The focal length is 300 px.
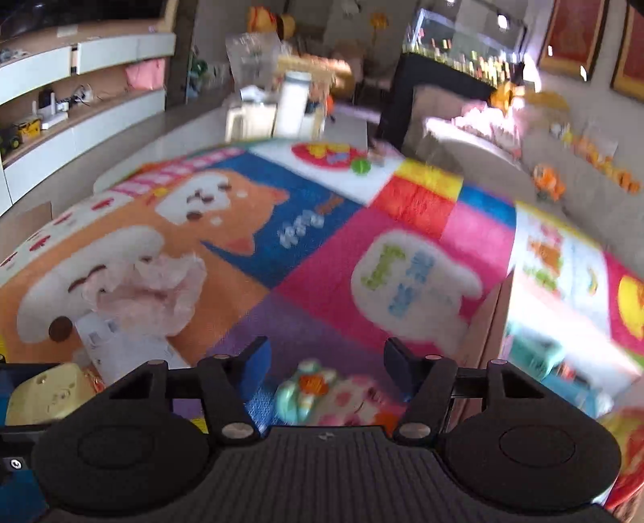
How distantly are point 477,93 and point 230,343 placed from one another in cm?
242.4

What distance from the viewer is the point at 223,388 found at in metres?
0.07

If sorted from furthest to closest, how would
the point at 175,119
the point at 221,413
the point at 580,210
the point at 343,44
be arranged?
1. the point at 343,44
2. the point at 175,119
3. the point at 580,210
4. the point at 221,413

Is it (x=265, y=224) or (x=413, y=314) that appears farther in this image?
(x=265, y=224)

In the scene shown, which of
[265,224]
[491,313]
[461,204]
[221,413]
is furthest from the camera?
[461,204]

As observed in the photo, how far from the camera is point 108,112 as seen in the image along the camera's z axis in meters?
1.43

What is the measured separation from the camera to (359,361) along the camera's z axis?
0.20 metres

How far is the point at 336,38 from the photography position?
418.9cm

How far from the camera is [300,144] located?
1.499 ft

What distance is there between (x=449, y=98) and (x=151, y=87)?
7.688 ft

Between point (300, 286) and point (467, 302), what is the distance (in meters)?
0.16

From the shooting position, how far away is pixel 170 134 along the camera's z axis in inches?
28.51

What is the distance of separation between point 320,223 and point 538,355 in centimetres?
24.0

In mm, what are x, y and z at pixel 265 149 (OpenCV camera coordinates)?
(-94, -186, 424)

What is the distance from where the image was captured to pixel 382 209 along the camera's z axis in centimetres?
36.4

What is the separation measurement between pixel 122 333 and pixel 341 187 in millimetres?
310

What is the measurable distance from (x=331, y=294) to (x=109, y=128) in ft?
7.29

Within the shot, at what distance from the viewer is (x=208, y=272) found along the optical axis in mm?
224

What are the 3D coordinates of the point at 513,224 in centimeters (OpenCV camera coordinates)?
(27.6, -7.0, 37.8)

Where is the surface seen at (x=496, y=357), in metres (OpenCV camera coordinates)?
(0.089, 0.045, 0.135)

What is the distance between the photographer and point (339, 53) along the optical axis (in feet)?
9.71

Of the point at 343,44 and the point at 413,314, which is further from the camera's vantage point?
the point at 343,44
